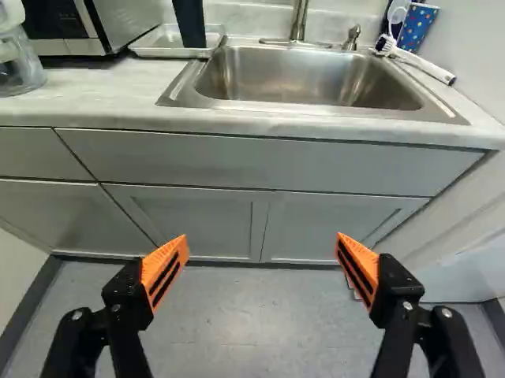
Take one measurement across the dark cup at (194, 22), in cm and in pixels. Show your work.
Physical size ≈ 7.3 cm
Edge pixels: (178, 24), (204, 22)
Size in pixels = √((204 - 178)² + (24 - 22)²) = 26 px
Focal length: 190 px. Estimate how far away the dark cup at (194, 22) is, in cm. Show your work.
Distance = focal length × physical size / size in pixels = 190 × 7.3 / 26 = 53.3 cm
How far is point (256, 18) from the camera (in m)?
0.672
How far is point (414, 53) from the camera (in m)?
0.616
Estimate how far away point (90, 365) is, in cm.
9.4
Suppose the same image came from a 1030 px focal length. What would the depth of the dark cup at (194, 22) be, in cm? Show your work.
Distance = focal length × physical size / size in pixels = 1030 × 7.3 / 26 = 289.2 cm
